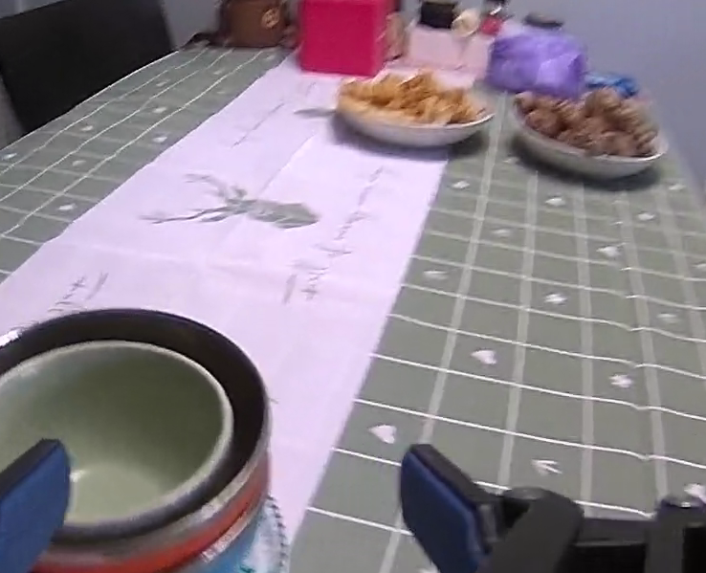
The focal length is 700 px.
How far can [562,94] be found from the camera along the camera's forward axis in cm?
102.0

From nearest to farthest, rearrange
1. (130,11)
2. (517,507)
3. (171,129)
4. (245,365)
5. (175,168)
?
(517,507) → (245,365) → (175,168) → (171,129) → (130,11)

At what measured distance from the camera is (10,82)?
33.19 inches

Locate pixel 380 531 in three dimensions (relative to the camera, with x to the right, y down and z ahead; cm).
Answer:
(1.7, 12.7, 36.1)

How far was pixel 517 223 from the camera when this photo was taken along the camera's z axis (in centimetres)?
67.5

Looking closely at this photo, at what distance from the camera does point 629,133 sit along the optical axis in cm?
76.6

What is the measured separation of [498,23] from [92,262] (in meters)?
0.832

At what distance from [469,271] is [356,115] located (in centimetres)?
27.8

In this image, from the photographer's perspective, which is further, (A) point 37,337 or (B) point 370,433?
(B) point 370,433

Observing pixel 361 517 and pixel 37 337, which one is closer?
pixel 37 337

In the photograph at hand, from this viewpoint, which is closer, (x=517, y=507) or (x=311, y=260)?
(x=517, y=507)

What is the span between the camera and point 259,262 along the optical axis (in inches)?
22.87

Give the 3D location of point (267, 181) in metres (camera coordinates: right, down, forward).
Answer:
(-0.085, -0.106, 0.716)

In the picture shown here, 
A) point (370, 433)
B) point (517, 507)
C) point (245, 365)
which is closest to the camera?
point (517, 507)

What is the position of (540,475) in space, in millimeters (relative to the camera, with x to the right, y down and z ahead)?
(112, 110, 403)

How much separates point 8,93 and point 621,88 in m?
0.952

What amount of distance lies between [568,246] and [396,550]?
0.384 meters

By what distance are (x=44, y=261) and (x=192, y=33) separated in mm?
902

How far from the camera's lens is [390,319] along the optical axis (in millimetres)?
528

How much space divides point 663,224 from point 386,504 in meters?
0.479

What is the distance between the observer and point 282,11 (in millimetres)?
1194

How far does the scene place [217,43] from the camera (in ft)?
3.919

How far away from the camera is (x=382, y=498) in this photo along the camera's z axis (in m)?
0.381
